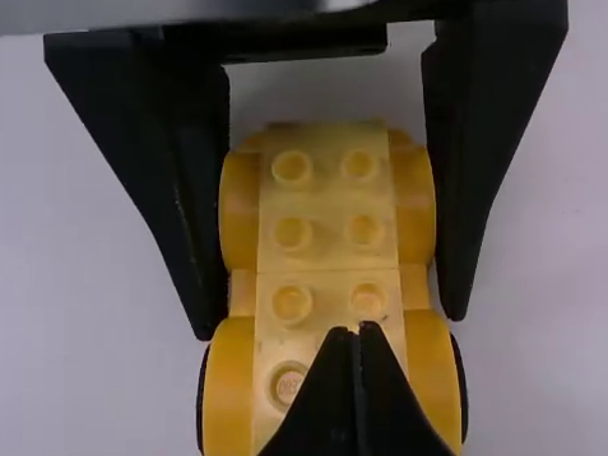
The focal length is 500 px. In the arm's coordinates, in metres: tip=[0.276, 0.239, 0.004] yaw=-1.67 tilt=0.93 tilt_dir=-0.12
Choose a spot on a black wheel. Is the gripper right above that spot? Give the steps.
Black wheel: at (458, 356)
Going straight down, the gripper lands at: (352, 375)
Gap right in the image ≈ 0.024 m
Gap up in the image ≈ 0.002 m
Image right, in the arm's axes = (cos(yaw), sin(yaw)) = (cos(-1.67), sin(-1.67)) = (-0.099, -0.995)
Image up, in the arm's axes = (-sin(yaw), cos(yaw)) = (0.995, -0.099)
Move = gap right · image right + gap up · image up = 0.024 · (-0.099, -0.995) + 0.002 · (0.995, -0.099) = (0.000, -0.024) m
New position = tip + move = (0.276, 0.239) + (0.000, -0.024) = (0.276, 0.215) m
Distance to move = √(0.000² + (-0.024)²) = 0.024 m
Lined up (within 0.02 m)? 0.024 ≥ 0.02, so no
